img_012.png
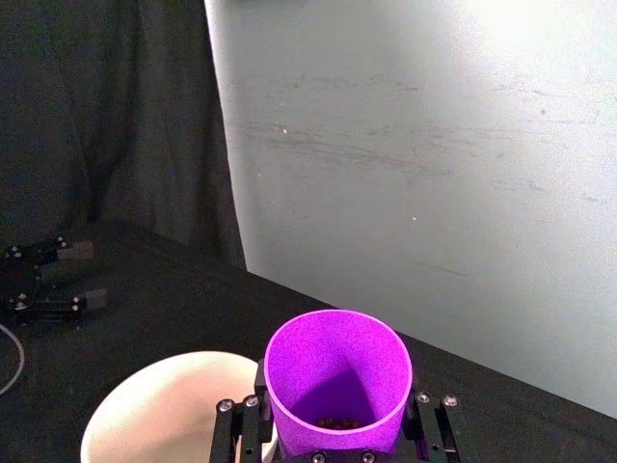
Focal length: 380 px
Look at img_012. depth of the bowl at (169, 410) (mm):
316
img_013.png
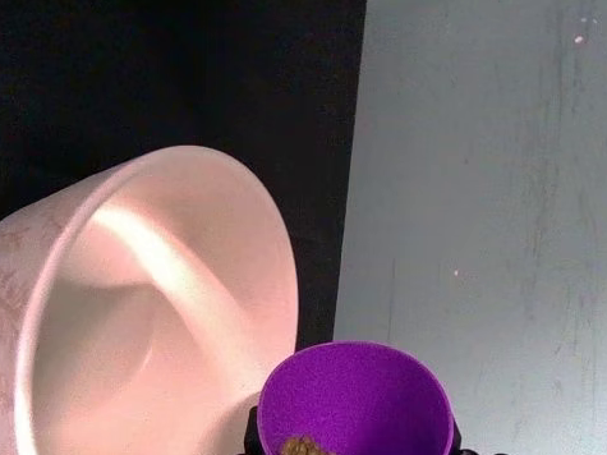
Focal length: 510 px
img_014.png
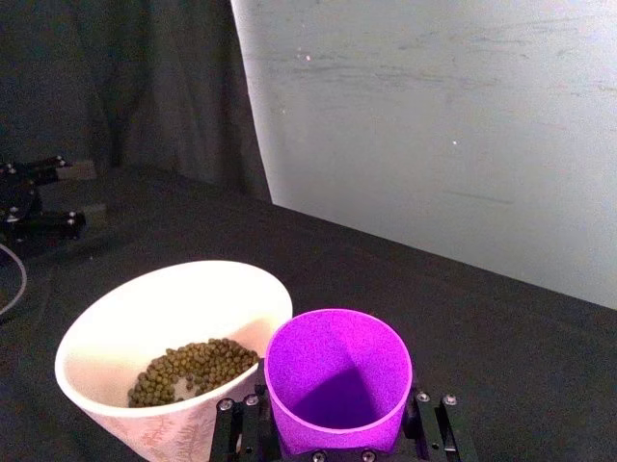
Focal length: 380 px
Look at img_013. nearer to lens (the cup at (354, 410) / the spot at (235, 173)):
cup at (354, 410)
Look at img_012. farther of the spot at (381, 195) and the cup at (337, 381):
spot at (381, 195)
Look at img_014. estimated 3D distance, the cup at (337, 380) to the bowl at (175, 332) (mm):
166
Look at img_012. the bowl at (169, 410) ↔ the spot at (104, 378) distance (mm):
137
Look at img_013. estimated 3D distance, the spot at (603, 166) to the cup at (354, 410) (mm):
600
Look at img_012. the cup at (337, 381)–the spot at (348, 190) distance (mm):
655
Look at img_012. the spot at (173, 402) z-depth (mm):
317
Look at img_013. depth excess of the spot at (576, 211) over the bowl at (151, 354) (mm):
390
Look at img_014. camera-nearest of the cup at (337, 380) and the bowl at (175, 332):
cup
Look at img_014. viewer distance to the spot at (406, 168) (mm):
724
